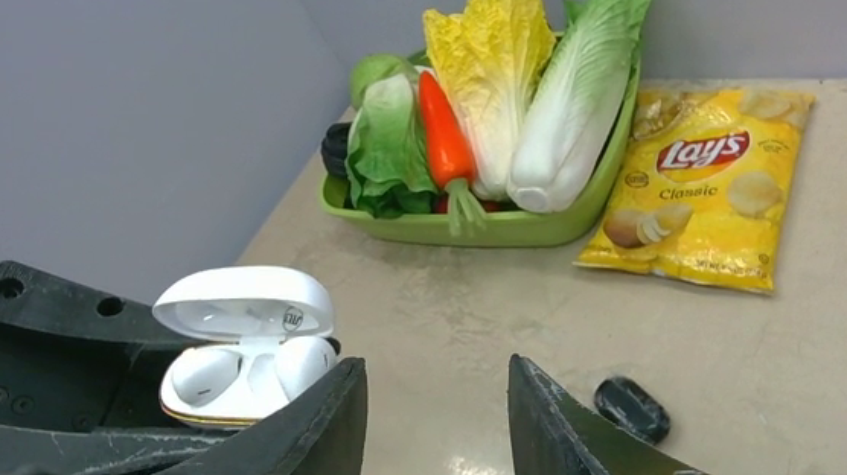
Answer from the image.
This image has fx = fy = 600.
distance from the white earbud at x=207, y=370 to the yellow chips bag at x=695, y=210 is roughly 0.491m
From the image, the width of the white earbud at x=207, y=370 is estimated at 0.017m.
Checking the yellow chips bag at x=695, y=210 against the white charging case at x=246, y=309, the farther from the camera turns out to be the yellow chips bag.
